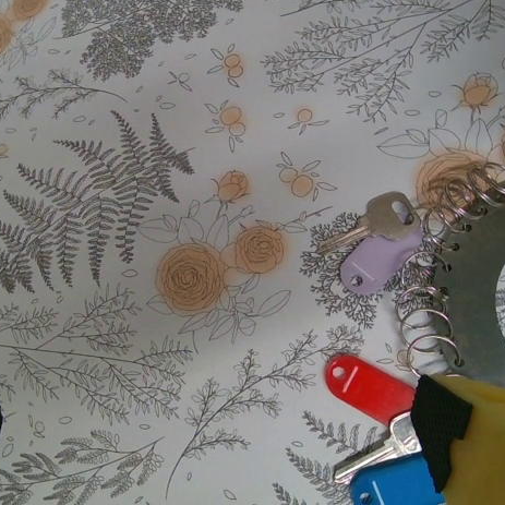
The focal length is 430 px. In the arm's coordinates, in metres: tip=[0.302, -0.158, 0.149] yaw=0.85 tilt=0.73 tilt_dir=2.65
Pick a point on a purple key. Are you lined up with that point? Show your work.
Purple key: pixel (379, 260)
Going straight down, the gripper lands at: (256, 373)
Error right in the picture ≈ 0.065 m
Error up in the picture ≈ 0.055 m
Picture right, in the arm's axes = (cos(yaw), sin(yaw)) = (cos(0.85), sin(0.85)) = (0.660, 0.751)
Picture up, in the arm's axes = (-sin(yaw), cos(yaw)) = (-0.751, 0.660)
Move = error right × picture right + error up × picture up = 0.065 × (0.660, 0.751) + 0.055 × (-0.751, 0.660) = (0.002, 0.085) m
New position = tip + move = (0.302, -0.158) + (0.002, 0.085) = (0.304, -0.073) m
Length of the move = √(0.002² + 0.085²) = 0.085 m
Lined up (within 0.02 m)? 0.085 ≥ 0.02, so no
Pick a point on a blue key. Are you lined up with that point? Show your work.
Blue key: pixel (395, 485)
Going straight down, the gripper lands at: (256, 373)
Error right in the picture ≈ 0.061 m
Error up in the picture ≈ -0.050 m
Picture right, in the arm's axes = (cos(yaw), sin(yaw)) = (cos(0.85), sin(0.85)) = (0.660, 0.751)
Picture up, in the arm's axes = (-sin(yaw), cos(yaw)) = (-0.751, 0.660)
Move = error right × picture right + error up × picture up = 0.061 × (0.660, 0.751) + (-0.050) × (-0.751, 0.660) = (0.078, 0.013) m
New position = tip + move = (0.302, -0.158) + (0.078, 0.013) = (0.380, -0.145) m
Length of the move = √(0.078² + 0.013²) = 0.079 m
Lined up (within 0.02 m)? 0.079 ≥ 0.02, so no
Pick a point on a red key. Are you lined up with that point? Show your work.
Red key: pixel (371, 387)
Going straight down, the gripper lands at: (256, 373)
Error right in the picture ≈ 0.056 m
Error up in the picture ≈ -0.007 m
Picture right, in the arm's axes = (cos(yaw), sin(yaw)) = (cos(0.85), sin(0.85)) = (0.660, 0.751)
Picture up, in the arm's axes = (-sin(yaw), cos(yaw)) = (-0.751, 0.660)
Move = error right × picture right + error up × picture up = 0.056 × (0.660, 0.751) + (-0.007) × (-0.751, 0.660) = (0.042, 0.037) m
New position = tip + move = (0.302, -0.158) + (0.042, 0.037) = (0.344, -0.121) m
Length of the move = √(0.042² + 0.037²) = 0.056 m
Lined up (within 0.02 m)? 0.056 ≥ 0.02, so no
